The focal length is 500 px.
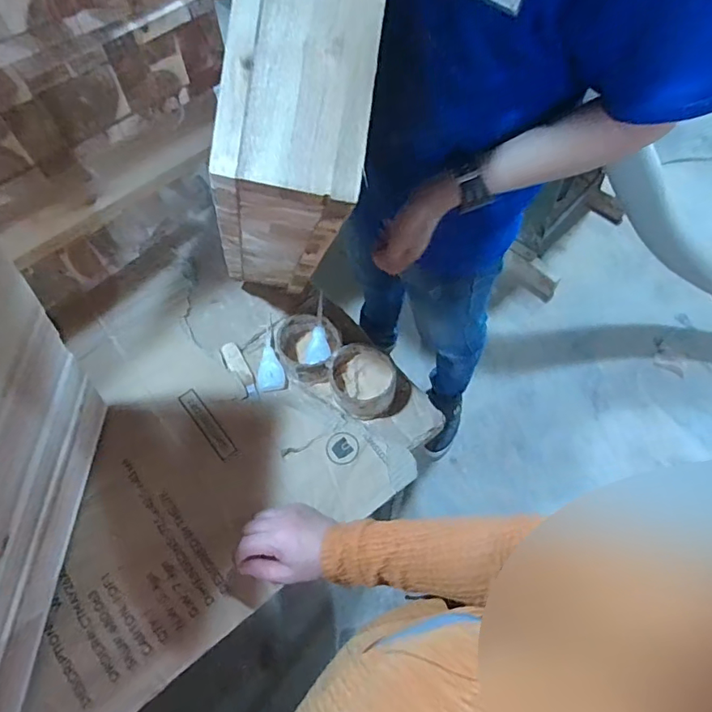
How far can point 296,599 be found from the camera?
124.4 centimetres

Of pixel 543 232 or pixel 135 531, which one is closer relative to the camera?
pixel 135 531

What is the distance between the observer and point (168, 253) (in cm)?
77.8

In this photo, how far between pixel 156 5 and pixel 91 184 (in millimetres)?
210

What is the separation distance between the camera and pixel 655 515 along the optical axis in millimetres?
1440

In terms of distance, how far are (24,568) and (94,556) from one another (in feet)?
0.325

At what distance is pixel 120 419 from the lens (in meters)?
0.645

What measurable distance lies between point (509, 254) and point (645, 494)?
2.814 feet

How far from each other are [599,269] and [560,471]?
2.548 feet

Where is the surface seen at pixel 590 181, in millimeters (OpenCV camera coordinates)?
(814, -598, 1766)

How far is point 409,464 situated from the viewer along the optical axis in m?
0.599

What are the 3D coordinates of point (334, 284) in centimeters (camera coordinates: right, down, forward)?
(-5.7, -19.2, 140.2)

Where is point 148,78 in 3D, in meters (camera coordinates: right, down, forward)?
(-0.231, -0.308, 0.584)

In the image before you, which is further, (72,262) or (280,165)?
(72,262)

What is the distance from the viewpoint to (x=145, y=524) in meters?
0.577

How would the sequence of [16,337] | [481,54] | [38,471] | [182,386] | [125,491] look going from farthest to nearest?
[182,386] → [125,491] → [481,54] → [38,471] → [16,337]

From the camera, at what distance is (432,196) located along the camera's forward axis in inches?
23.56

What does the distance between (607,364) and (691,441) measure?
0.326m

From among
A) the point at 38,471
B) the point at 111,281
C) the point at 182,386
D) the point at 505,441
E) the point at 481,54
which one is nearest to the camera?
the point at 38,471

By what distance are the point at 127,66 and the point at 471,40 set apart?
36.3 cm

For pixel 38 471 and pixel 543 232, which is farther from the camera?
pixel 543 232

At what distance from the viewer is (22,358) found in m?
0.423

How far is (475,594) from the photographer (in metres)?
0.422
